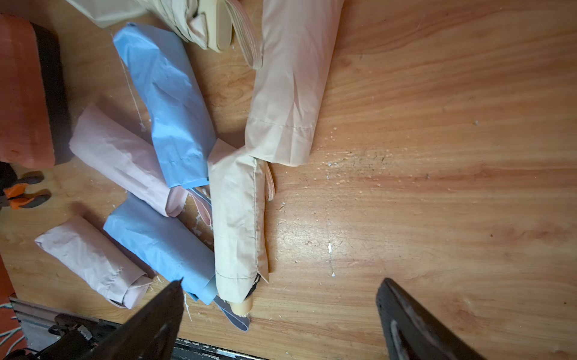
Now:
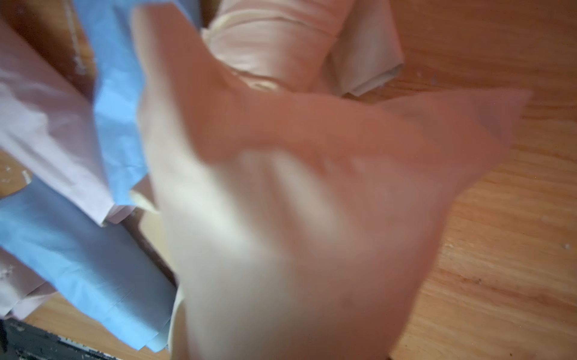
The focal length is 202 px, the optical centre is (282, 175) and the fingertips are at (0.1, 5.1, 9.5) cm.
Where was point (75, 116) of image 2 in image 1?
[144, 151]
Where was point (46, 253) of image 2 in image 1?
[139, 235]
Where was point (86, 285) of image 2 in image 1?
[162, 252]
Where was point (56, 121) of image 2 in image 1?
[135, 155]
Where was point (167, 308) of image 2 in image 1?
[213, 266]
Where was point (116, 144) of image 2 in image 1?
[164, 151]
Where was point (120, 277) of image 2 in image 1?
[181, 246]
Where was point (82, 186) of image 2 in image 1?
[151, 187]
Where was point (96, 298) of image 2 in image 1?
[169, 260]
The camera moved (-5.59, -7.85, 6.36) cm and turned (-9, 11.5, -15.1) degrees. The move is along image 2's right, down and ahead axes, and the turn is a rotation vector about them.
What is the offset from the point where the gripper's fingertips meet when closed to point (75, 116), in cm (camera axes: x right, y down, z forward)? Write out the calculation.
Match in image 1: (144, 151)
Lens distortion: small
With the camera's turn undone = (144, 151) rotated by (9, -11.5, 15.1) degrees = (84, 60)
Parallax in y = 60 - 116 = -56 px
Pixels from centre = 60 - 175 = -115 px
Depth = (focal length · move down - pixels from centre · move ahead) / parallax = (202 · (-7.85) - (-115) · 6.36) / (-56) = (-1585.7 - (-731.4)) / (-56) = -854.3 / (-56) = 15.3 cm
Right of the camera ≈ -15.7 cm
Down from the camera ≈ -4.2 cm
From the fingertips = (right, down, depth) - fingertips = (-15.7, -4.2, 15.3) - (0.1, 5.1, 9.5) = (-15.8, -9.3, 5.8) cm
Between the fingers? no
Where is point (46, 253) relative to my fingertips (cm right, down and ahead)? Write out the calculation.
Match in image 1: (139, 235)
Lens distortion: small
With the camera's turn undone = (139, 235) rotated by (9, -11.5, 15.1) degrees = (62, 159)
Parallax in y = 159 - 253 = -94 px
Pixels from centre = 159 - 175 = -16 px
Depth = (focal length · move down - pixels from centre · move ahead) / parallax = (202 · (-7.85) - (-16) · 6.36) / (-94) = (-1585.7 - (-101.76)) / (-94) = -1483.94 / (-94) = 15.8 cm
Right of the camera ≈ -18.5 cm
Down from the camera ≈ 5.7 cm
From the fingertips = (right, down, depth) - fingertips = (-18.5, 5.7, 15.8) - (0.1, 5.1, 9.5) = (-18.6, 0.6, 6.3) cm
Between the fingers? no
